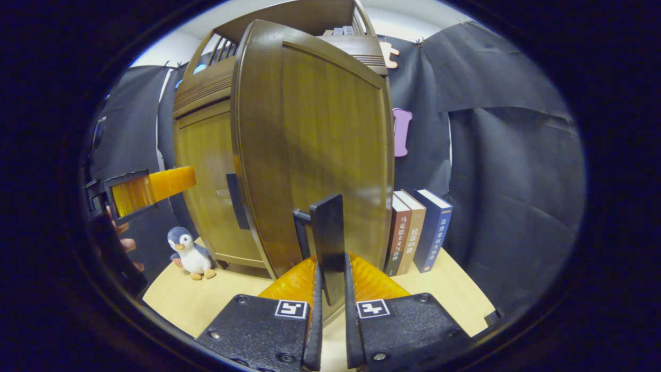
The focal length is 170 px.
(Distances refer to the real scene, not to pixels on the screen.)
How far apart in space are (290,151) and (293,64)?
77 mm

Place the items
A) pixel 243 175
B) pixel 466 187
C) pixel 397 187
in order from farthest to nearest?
pixel 397 187, pixel 466 187, pixel 243 175

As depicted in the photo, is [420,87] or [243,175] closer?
[243,175]

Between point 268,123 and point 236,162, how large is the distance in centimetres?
3.3

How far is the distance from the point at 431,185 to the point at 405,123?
0.406 m

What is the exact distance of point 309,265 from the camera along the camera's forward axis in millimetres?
108

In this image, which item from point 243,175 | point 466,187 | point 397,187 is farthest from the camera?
point 397,187

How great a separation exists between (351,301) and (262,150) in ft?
0.352

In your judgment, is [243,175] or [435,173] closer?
[243,175]

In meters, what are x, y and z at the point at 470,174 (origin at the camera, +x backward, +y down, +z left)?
(-0.589, -0.067, -0.646)

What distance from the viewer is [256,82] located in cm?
7.8

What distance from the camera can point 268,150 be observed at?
0.097 metres

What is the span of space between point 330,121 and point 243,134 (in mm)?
71

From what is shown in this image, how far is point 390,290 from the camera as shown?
2.91 inches

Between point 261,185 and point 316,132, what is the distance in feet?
0.195

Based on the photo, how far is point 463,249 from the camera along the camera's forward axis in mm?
577

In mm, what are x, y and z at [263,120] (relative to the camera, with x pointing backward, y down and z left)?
(-90, -45, 40)

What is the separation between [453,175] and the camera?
0.721m

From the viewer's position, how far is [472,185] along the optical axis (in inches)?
22.45

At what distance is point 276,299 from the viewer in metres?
0.062

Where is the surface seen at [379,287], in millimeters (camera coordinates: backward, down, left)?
(-79, 66, -28)

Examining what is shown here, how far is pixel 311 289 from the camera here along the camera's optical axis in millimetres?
81

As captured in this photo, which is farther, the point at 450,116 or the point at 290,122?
the point at 450,116
